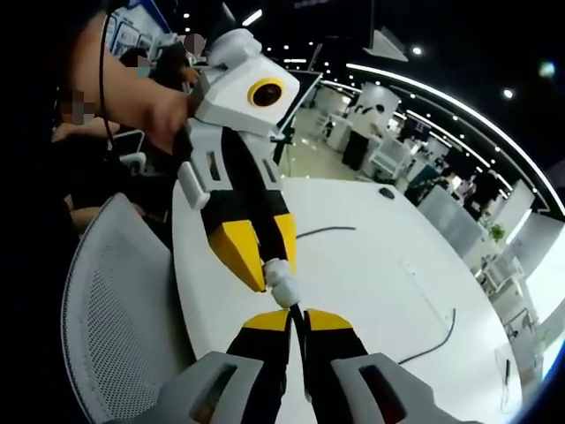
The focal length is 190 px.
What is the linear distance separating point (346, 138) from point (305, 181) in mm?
3667

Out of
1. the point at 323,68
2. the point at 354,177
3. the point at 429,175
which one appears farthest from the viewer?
the point at 323,68

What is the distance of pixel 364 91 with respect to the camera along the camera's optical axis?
14.659 ft

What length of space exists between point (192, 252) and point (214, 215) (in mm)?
271

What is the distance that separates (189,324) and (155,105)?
292 mm

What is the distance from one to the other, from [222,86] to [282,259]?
12.7 centimetres

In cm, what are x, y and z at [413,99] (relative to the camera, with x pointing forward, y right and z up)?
(394.7, 379.8, 371.4)

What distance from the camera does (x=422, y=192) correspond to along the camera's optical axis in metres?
1.980

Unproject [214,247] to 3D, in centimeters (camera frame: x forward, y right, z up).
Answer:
(11.2, -4.9, -1.8)

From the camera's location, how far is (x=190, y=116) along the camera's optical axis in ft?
0.380

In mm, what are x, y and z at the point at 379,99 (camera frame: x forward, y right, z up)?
(4412, 2717, 3692)

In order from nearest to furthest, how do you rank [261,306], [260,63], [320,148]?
[260,63]
[261,306]
[320,148]

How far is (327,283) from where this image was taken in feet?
1.233

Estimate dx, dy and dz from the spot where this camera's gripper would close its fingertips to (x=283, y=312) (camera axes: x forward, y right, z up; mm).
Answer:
(-25, -8, 7)

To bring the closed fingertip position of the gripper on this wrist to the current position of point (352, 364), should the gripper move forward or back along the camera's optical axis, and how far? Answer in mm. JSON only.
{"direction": "back", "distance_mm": 78}

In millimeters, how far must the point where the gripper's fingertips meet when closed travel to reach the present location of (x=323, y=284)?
263

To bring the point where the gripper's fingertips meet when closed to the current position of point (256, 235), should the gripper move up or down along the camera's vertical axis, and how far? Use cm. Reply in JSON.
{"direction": "up", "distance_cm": 4.9}

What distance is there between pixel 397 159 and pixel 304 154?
1627mm

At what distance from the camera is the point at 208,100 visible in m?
0.097

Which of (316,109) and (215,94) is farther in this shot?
(316,109)

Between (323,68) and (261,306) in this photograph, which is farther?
(323,68)

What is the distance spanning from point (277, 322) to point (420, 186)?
2.651 m

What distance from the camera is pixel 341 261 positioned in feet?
1.431

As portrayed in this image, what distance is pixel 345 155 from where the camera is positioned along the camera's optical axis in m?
3.420

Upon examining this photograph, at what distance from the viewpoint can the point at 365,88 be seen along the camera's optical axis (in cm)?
442.8

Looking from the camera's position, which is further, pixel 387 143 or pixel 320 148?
pixel 320 148

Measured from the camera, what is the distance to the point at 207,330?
0.229m
